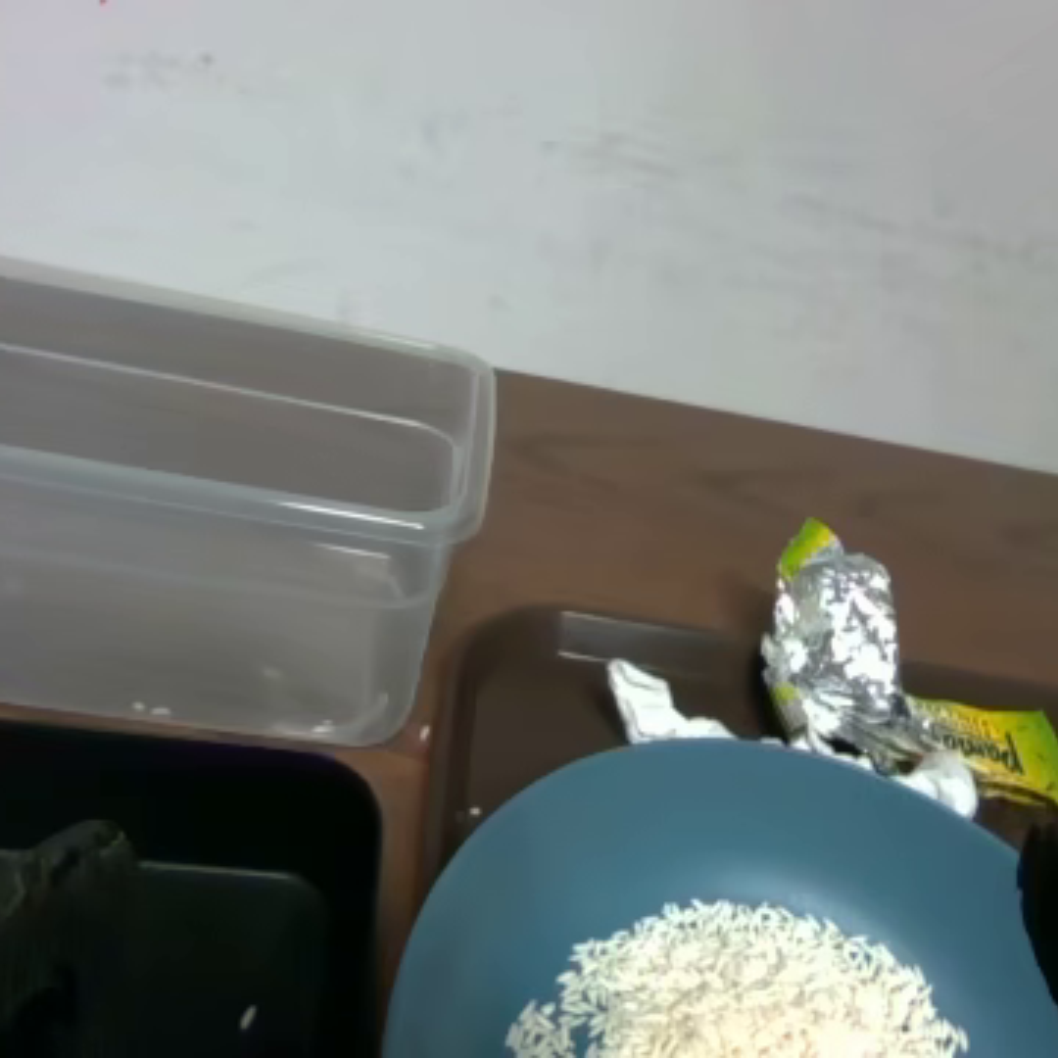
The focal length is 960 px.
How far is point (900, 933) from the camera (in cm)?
28.4
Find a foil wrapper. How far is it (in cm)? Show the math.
Location: (836, 674)
Edge pixels: (769, 669), (898, 630)
Size in pixels = sqrt((898 - 769)^2 + (669 - 630)^2) = 135 px
True size: about 5.3 cm
Distance from the camera = focal length * true size / size in pixels = 960 * 5.3 / 135 = 37.7 cm
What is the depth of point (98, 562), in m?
0.27
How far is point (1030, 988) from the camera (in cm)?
26.5
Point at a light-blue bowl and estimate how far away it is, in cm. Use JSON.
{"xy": [671, 821], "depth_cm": 28.6}
